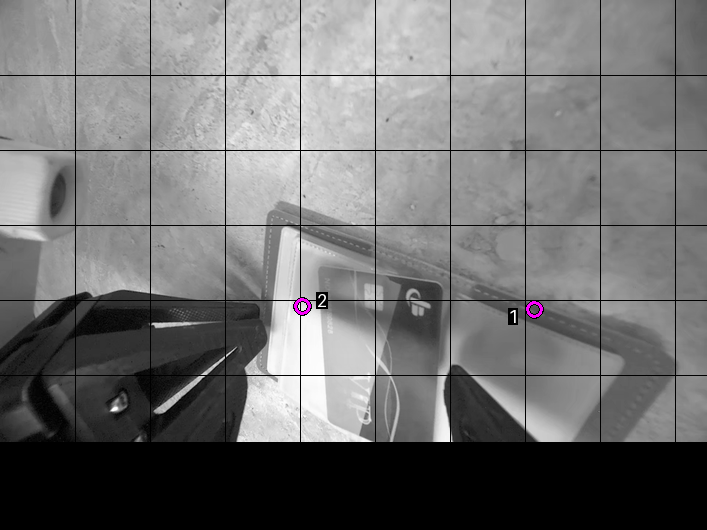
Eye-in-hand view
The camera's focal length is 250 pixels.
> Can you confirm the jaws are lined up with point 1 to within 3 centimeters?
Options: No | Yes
No
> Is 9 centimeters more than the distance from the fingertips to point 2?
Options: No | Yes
Yes
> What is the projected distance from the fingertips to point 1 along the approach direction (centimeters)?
0.9 centimeters.
